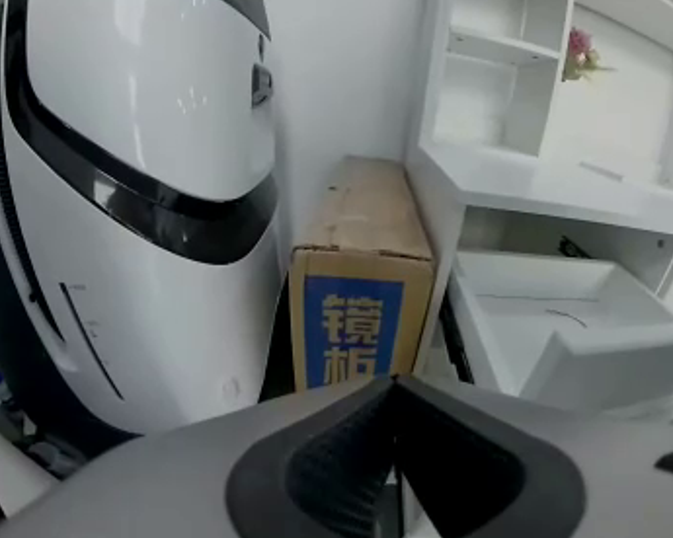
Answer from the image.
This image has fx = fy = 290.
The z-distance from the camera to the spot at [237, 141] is 42.2 centimetres.
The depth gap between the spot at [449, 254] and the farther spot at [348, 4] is 29.5 centimetres.
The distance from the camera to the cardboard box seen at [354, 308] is 32.5 centimetres.
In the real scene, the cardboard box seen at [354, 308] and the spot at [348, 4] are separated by 80.0 centimetres, point to point.
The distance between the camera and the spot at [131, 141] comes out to 30.7 centimetres.
